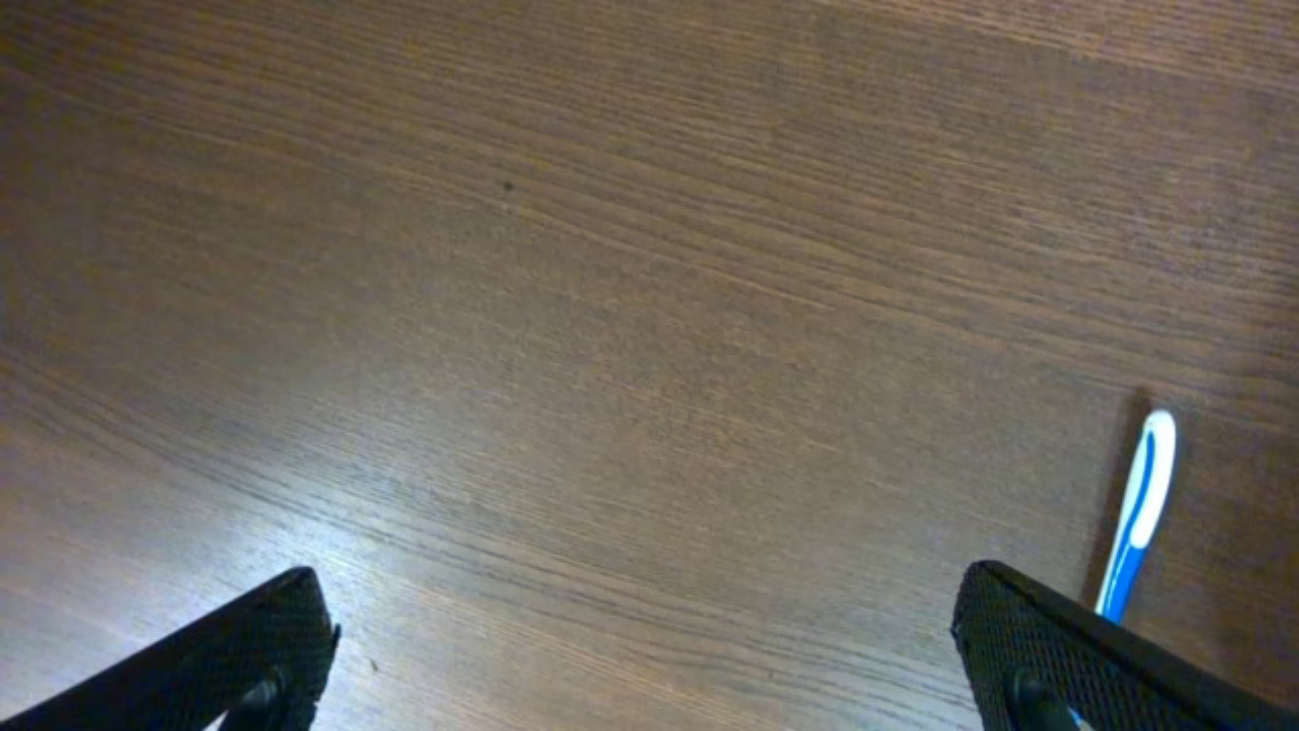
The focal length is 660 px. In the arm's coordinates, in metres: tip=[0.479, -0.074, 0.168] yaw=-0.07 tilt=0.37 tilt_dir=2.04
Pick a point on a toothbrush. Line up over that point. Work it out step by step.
Toothbrush: at (1151, 463)
Spot straight below the gripper: (734, 391)
Offset right in the picture: about 0.150 m
Offset up in the picture: about -0.019 m
Picture right, in the arm's axes = (cos(yaw), sin(yaw)) = (cos(-0.07), sin(-0.07)) = (0.998, -0.070)
Picture up, in the arm's axes = (-sin(yaw), cos(yaw)) = (0.070, 0.998)
Move = offset right * picture right + offset up * picture up = 0.150 * (0.998, -0.070) + (-0.019) * (0.070, 0.998) = (0.148, -0.029) m
New position = tip + move = (0.479, -0.074) + (0.148, -0.029) = (0.627, -0.103) m
Length of the move = sqrt(0.148^2 + (-0.029)^2) = 0.151 m
Lined up before moving (within 0.02 m)? 0.151 >= 0.02, so no
